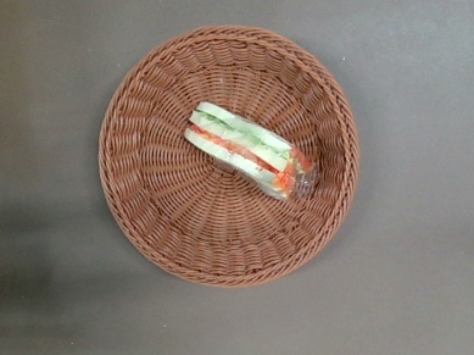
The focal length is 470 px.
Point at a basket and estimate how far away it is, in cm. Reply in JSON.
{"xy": [191, 215], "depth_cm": 59.3}
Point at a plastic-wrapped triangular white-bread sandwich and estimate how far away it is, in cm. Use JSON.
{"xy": [229, 137], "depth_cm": 50.1}
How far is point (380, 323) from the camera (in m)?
0.630
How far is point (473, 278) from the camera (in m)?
0.608
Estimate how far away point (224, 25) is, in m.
0.551
